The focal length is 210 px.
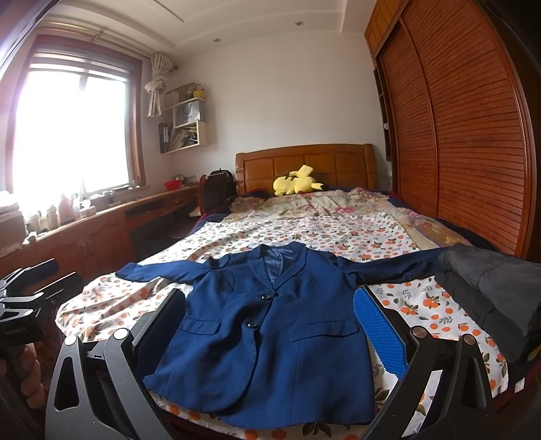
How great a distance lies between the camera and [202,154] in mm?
2326

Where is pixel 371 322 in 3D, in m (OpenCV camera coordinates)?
(0.049, 0.045, 0.085)

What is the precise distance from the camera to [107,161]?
59.16 inches

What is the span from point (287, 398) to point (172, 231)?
161.8 cm

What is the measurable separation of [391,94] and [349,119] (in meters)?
0.635

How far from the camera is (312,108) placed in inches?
76.56

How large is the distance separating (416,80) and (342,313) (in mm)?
1454

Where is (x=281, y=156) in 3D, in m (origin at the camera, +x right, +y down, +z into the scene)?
(0.118, -0.769, 2.092)

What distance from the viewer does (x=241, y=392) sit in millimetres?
238

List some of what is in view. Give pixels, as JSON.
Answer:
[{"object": "folded dark grey garment", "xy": [494, 288]}]

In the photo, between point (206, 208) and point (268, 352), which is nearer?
point (268, 352)

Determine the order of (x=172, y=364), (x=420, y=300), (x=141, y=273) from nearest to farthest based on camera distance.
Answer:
(x=172, y=364), (x=420, y=300), (x=141, y=273)

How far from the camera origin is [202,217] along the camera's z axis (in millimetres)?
1542

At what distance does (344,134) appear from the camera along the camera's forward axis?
6.425 ft

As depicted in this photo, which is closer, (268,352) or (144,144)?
(268,352)

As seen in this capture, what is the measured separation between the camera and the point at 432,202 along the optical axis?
38.71 inches

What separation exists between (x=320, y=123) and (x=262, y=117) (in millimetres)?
637

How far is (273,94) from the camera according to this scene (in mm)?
1969
